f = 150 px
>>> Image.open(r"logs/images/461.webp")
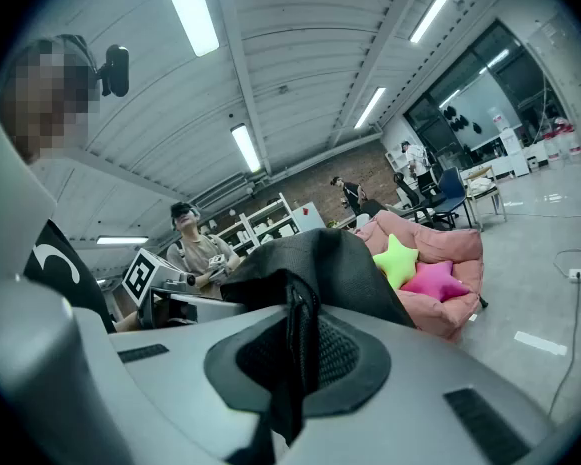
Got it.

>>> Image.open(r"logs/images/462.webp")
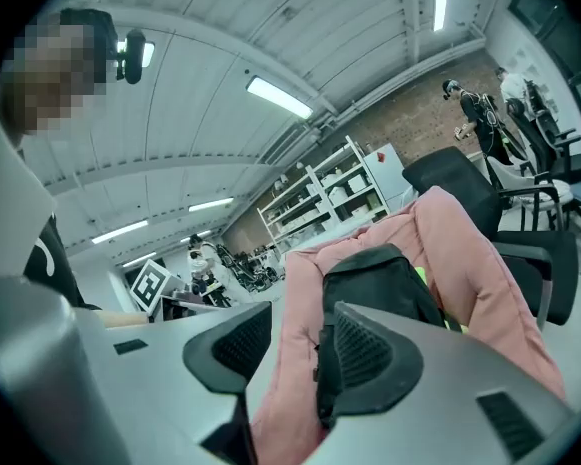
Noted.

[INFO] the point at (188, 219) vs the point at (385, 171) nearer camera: the point at (385, 171)
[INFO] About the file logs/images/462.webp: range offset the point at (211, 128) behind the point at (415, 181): 1.5 metres
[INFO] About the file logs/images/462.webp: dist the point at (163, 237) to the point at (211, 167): 3.7 metres
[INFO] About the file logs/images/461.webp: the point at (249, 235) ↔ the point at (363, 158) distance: 4.2 metres
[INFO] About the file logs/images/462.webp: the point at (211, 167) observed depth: 3.0 metres
